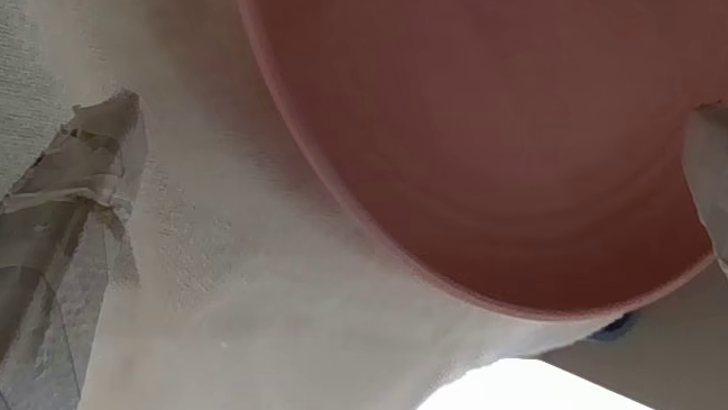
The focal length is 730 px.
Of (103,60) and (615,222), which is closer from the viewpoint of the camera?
(103,60)

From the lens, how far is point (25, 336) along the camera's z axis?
0.261 ft

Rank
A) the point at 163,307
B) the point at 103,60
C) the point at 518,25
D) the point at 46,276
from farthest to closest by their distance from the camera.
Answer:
the point at 518,25 > the point at 163,307 > the point at 103,60 > the point at 46,276

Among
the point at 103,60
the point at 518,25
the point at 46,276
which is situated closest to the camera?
the point at 46,276

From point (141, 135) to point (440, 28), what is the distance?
0.297ft

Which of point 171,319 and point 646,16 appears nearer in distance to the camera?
point 171,319

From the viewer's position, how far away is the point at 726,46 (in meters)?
0.229

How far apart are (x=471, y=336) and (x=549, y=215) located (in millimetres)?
41

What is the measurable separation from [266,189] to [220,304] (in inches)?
1.24

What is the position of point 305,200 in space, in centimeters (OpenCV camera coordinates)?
(-1.2, -0.1, 15.4)

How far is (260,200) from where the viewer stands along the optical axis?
15.1 centimetres

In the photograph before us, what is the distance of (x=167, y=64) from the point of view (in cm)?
13.6

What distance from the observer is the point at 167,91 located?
13.7cm

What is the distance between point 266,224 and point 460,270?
0.144ft

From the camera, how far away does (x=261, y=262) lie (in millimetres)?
159

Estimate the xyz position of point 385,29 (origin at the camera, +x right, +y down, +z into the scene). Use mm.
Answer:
(5, -41, 169)

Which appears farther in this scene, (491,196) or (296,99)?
(491,196)

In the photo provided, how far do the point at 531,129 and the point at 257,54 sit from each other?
3.80 inches

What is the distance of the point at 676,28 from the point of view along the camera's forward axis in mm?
224

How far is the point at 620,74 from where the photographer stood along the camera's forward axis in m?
0.214

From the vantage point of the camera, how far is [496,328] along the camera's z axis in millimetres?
212

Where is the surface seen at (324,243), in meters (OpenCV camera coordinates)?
(-0.009, 0.008, 0.162)

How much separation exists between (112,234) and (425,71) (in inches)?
3.82
